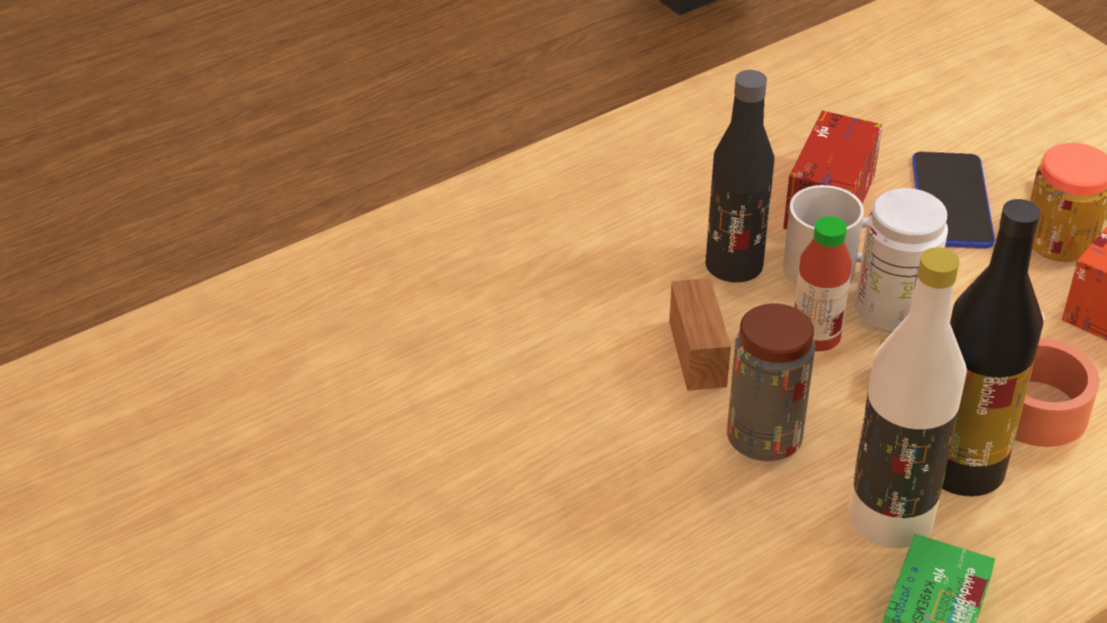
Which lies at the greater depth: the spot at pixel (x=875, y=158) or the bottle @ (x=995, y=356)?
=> spot at pixel (x=875, y=158)
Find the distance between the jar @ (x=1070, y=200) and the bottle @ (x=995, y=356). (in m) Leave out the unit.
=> 0.37
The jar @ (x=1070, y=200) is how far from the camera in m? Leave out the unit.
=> 1.82
